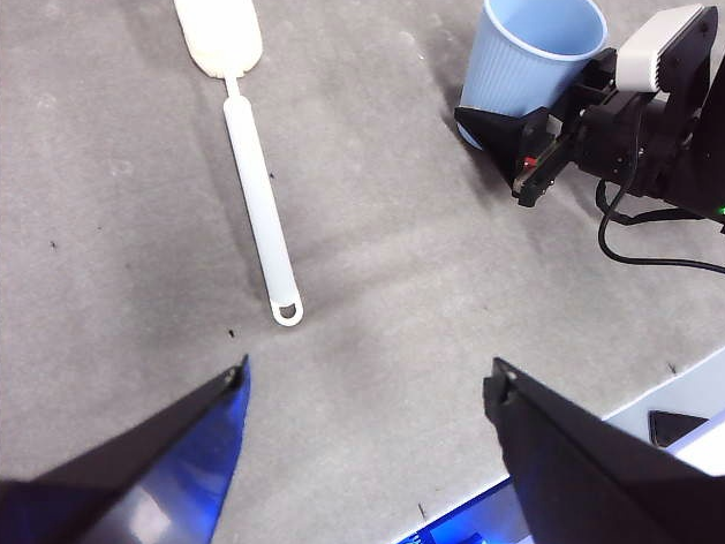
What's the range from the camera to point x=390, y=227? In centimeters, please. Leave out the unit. 38.7
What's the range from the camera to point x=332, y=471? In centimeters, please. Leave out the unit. 31.3
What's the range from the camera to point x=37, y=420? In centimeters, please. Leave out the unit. 29.3
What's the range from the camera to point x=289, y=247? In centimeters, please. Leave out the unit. 36.5
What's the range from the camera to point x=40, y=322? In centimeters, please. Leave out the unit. 31.3
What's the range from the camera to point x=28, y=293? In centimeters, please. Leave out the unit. 31.8
